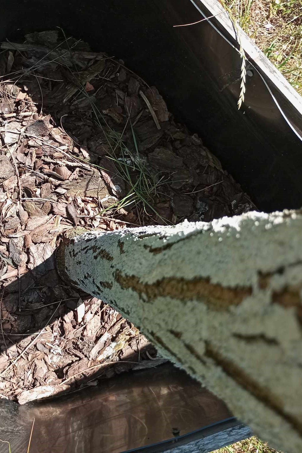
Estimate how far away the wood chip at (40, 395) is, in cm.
93.2
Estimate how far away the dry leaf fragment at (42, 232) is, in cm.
95.7
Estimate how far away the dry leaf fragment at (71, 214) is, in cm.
97.1
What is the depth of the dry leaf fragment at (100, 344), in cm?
96.3
